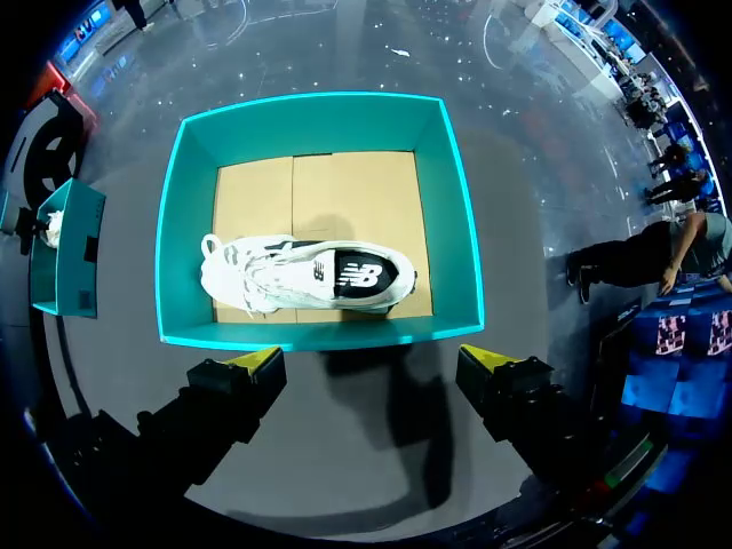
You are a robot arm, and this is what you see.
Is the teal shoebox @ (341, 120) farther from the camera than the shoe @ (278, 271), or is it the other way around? teal shoebox
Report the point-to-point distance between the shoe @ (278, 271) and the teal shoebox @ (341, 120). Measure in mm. 224
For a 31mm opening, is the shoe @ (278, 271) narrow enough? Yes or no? No
